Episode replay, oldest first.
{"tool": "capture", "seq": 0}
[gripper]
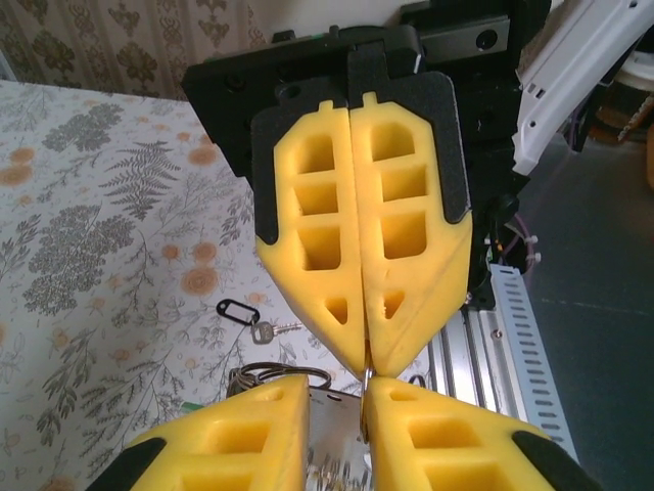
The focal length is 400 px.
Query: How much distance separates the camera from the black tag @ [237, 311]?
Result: 42.6cm.
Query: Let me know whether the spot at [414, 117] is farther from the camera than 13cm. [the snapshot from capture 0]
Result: No.
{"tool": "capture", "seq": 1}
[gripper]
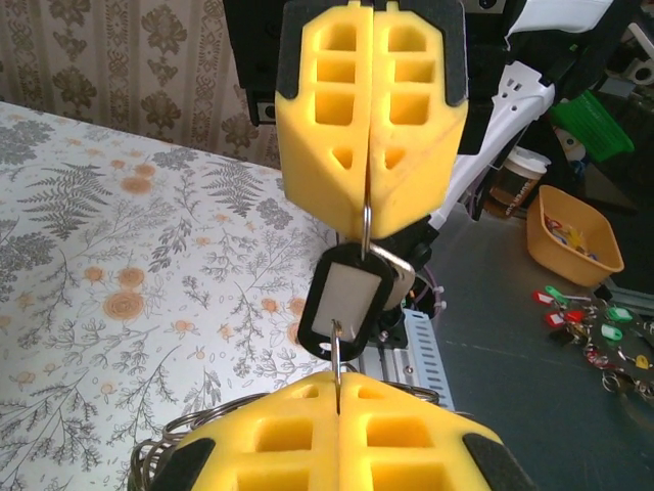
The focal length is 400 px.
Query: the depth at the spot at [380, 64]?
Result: 10.5cm.
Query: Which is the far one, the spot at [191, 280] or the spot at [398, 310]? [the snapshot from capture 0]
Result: The spot at [191, 280].
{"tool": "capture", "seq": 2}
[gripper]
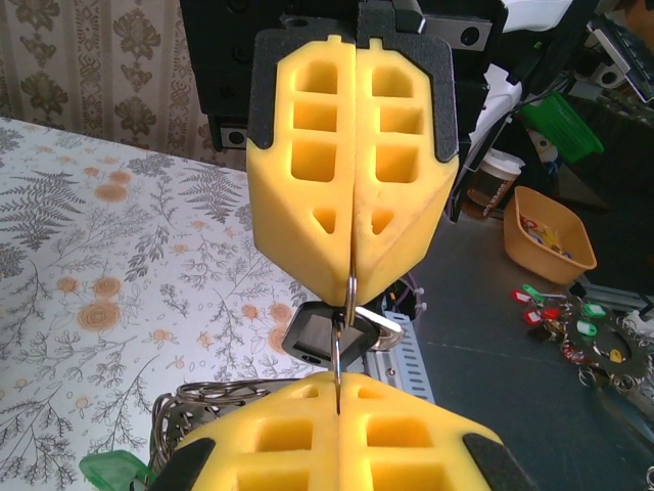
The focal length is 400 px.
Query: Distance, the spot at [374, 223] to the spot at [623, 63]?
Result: 70.2cm.
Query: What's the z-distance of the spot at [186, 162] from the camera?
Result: 67.6cm.
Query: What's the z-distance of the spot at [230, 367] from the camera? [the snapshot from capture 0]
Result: 38.7cm.
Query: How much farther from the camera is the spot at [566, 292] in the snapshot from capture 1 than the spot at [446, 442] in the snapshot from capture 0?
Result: 63.8cm.
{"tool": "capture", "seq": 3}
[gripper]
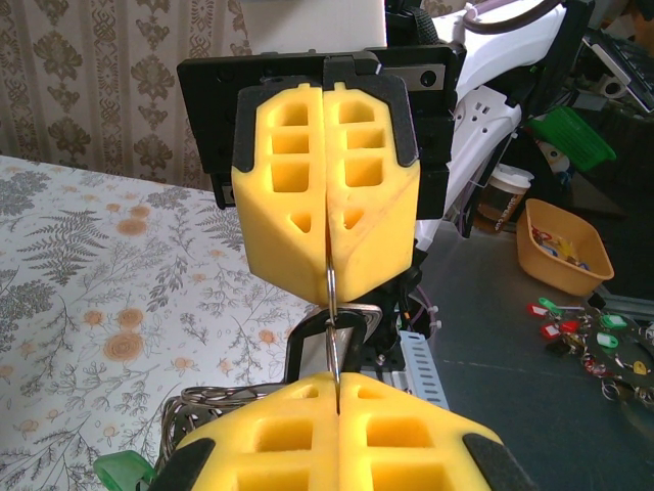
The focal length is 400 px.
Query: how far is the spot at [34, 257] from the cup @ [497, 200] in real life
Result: 79.8cm.
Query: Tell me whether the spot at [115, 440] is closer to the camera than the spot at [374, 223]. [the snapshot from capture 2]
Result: No.
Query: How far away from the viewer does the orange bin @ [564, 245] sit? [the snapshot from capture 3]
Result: 88.5cm.
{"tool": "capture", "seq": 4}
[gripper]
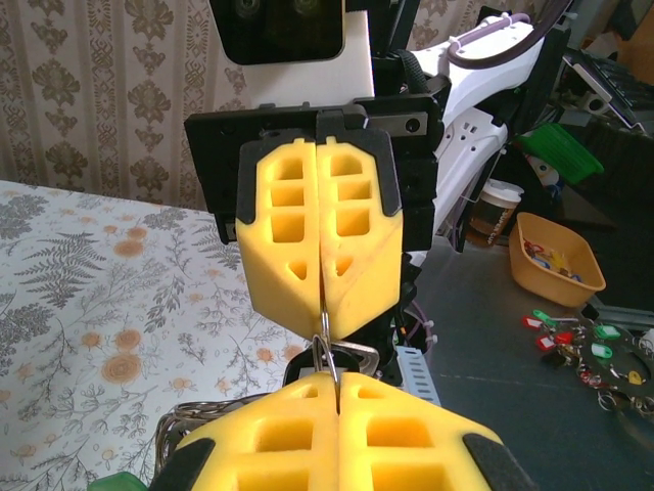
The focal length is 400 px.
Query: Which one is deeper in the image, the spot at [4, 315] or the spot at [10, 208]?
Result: The spot at [10, 208].
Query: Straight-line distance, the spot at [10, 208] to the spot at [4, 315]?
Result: 23.2cm.
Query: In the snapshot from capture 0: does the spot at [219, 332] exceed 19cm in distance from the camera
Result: Yes.
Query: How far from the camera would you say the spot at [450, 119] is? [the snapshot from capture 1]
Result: 9.8cm.
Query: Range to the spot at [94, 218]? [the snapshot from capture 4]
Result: 63.4cm.
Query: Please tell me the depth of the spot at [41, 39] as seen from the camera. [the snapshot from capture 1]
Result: 62.3cm.
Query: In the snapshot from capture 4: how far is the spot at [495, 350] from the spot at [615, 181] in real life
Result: 371.2cm.
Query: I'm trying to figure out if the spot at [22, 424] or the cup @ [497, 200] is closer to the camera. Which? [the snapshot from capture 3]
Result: The spot at [22, 424].
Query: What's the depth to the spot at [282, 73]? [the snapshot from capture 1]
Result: 10.4cm.
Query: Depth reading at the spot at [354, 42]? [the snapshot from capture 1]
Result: 11.1cm.
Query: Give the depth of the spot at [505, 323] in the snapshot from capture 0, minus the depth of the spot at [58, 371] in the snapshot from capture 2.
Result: 8.5cm.
